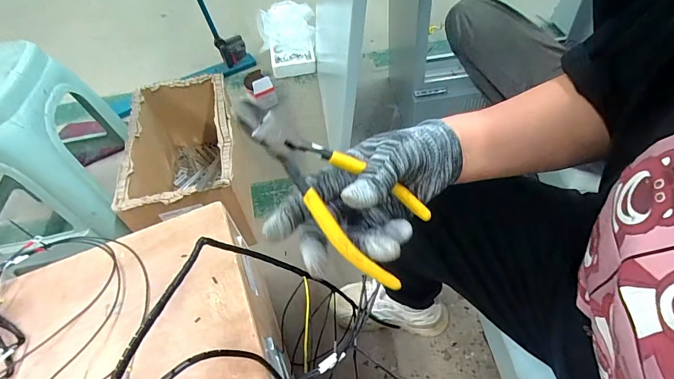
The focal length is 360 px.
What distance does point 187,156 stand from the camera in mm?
1147

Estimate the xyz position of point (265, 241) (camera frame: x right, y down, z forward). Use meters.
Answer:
(-0.187, 0.138, 0.938)

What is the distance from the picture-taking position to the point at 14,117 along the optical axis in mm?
676

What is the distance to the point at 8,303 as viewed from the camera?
569mm

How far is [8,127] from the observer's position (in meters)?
0.663

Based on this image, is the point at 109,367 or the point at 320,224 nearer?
the point at 320,224

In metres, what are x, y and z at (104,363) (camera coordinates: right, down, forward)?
(-0.313, 0.235, 0.480)

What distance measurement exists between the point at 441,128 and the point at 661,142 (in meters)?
0.138

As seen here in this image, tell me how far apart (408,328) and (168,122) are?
2.856ft

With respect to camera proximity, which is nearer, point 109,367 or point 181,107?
point 109,367

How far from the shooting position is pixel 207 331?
51.3 centimetres

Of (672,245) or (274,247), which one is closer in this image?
(672,245)

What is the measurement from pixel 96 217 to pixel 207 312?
0.473m

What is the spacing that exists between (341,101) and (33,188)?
1.067m

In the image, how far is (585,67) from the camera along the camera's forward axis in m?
0.343

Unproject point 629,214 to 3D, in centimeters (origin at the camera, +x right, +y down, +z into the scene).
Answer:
(17.5, 1.5, 21.5)

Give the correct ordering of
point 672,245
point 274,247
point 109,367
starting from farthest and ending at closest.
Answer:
1. point 274,247
2. point 109,367
3. point 672,245

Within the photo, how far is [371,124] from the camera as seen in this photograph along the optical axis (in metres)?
1.257

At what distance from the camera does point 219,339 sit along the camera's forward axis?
50.4cm

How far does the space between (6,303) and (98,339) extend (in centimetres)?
19.4

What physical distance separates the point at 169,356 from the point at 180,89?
76.1cm

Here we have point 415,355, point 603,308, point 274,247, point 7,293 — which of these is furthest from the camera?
point 274,247

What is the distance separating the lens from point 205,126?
3.679ft
